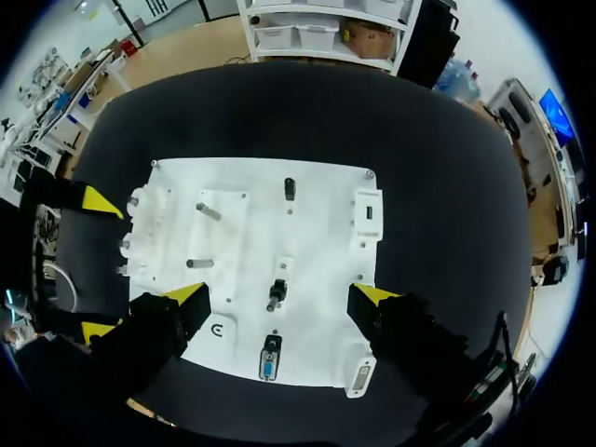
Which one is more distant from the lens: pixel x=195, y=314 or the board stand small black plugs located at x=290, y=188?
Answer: The board stand small black plugs located at x=290, y=188
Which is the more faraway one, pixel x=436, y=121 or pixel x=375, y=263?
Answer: Pixel x=436, y=121
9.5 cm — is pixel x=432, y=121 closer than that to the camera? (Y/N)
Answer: N
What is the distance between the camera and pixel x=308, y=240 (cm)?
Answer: About 19.5 cm
